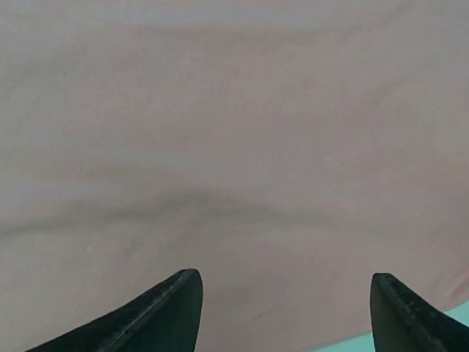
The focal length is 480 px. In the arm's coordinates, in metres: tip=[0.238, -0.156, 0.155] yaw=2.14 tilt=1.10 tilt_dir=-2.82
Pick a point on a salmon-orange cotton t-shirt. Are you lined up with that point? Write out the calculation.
Salmon-orange cotton t-shirt: at (290, 110)
Spot straight below the gripper: (191, 291)
Offset right in the image ≈ 0.057 m
Offset up in the image ≈ 0.115 m
Image right, in the arm's axes = (cos(yaw), sin(yaw)) = (cos(2.14), sin(2.14)) = (-0.539, 0.842)
Image up, in the arm's axes = (-sin(yaw), cos(yaw)) = (-0.842, -0.539)
Move = offset right * image right + offset up * image up = 0.057 * (-0.539, 0.842) + 0.115 * (-0.842, -0.539) = (-0.128, -0.014) m
Target = tip + move = (0.238, -0.156) + (-0.128, -0.014) = (0.110, -0.170) m
Distance to move = sqrt((-0.128)^2 + (-0.014)^2) = 0.129 m
Lined up (within 0.02 m)? 0.129 >= 0.02, so no
